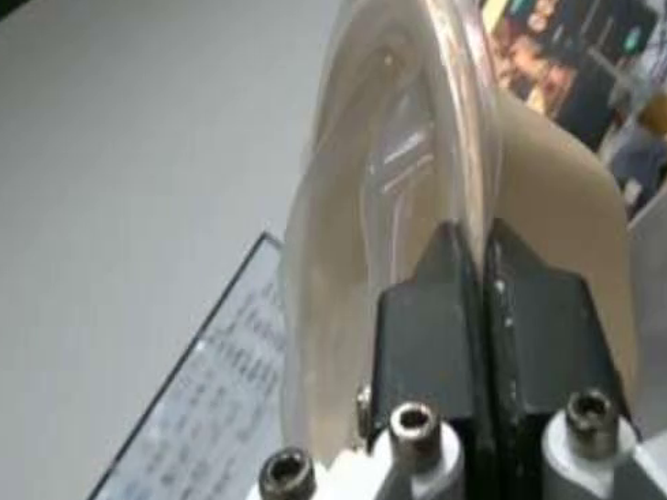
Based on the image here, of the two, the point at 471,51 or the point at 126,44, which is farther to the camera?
the point at 126,44

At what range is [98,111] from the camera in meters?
3.12

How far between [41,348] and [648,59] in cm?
219.4

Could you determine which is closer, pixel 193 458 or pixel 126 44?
pixel 193 458

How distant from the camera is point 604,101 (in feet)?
4.50

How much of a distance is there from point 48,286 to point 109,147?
1.895ft

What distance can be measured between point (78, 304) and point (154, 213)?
1.443 feet

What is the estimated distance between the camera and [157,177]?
3047 mm

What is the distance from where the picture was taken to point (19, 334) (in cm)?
257.6

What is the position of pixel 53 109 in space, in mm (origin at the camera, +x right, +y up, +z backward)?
(-1207, 465, -3045)

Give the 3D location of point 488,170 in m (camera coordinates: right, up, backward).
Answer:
(0.033, 0.013, -0.139)

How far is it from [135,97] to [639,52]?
95.79 inches

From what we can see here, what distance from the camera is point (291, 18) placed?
12.307 feet

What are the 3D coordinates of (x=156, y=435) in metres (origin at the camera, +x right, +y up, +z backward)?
(-0.616, -0.490, -2.466)

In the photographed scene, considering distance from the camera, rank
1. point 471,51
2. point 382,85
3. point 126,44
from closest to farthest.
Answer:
point 471,51 → point 382,85 → point 126,44

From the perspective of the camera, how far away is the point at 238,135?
3282 mm

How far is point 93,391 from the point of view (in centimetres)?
254.8

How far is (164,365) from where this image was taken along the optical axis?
2667 mm

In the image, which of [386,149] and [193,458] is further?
[193,458]

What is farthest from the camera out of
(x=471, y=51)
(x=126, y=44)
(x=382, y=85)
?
(x=126, y=44)

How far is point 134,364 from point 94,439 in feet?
0.83

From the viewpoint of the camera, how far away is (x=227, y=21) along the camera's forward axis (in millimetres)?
3595

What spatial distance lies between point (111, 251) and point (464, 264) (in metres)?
2.85
